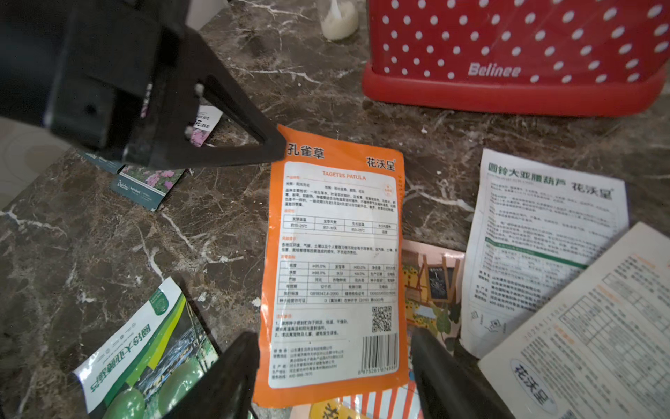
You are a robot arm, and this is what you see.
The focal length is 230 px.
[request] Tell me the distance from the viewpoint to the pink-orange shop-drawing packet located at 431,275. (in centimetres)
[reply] About 19.9 centimetres
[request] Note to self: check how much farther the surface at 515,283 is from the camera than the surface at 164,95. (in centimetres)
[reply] About 7.6 centimetres
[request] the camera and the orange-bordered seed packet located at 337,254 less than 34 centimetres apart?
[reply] Yes
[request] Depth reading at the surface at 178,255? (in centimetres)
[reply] About 27.1 centimetres
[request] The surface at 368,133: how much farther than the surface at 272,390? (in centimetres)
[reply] About 15.0 centimetres
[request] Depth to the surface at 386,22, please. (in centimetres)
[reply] About 22.5 centimetres
